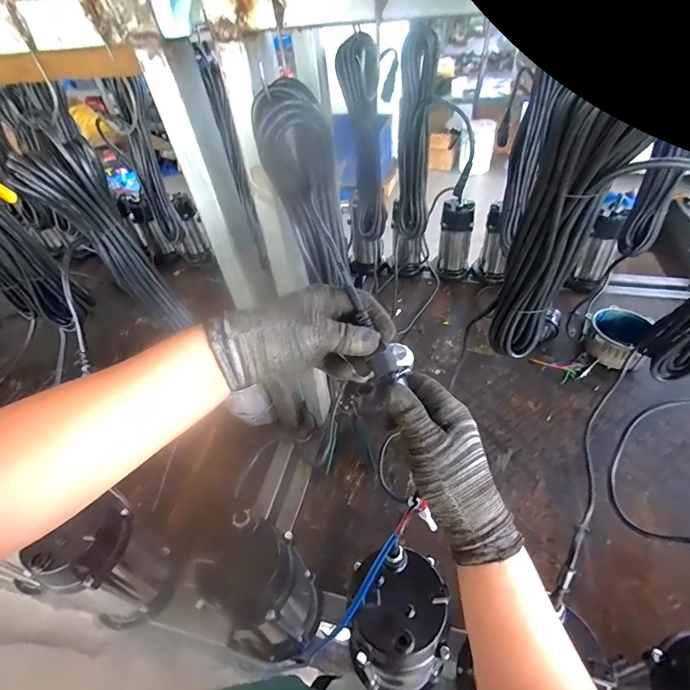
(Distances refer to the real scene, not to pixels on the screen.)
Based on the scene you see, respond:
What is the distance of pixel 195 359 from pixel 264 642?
56.3 cm

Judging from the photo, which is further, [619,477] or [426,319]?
[426,319]

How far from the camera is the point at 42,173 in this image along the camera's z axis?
0.468 m

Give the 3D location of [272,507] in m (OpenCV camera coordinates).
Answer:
(-0.144, 0.323, 0.792)

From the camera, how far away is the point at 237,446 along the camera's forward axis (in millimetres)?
873

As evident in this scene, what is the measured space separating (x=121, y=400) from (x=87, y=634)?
5.317ft

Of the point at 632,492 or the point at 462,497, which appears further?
the point at 632,492

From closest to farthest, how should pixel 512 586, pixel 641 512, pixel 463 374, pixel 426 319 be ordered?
pixel 512 586, pixel 641 512, pixel 463 374, pixel 426 319

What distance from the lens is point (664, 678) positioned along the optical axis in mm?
426

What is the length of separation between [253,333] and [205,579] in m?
0.349

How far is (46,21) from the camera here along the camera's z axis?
40.7 centimetres

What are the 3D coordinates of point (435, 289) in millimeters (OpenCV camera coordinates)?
(275, -170, 1215)

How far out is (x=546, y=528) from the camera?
0.725 m

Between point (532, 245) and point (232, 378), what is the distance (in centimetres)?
34.8

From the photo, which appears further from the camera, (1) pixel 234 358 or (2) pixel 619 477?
(2) pixel 619 477

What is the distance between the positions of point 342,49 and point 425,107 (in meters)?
0.162

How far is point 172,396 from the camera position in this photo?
0.334 meters

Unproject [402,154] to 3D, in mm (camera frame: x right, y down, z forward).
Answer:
(107, -353, 743)

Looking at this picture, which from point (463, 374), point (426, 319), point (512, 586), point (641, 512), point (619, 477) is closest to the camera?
point (512, 586)

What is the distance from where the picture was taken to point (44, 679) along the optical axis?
1.318 metres

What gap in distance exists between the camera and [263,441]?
2.887ft

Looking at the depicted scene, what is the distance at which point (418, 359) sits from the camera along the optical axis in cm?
103.6

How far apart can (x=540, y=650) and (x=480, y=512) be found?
9.2 cm
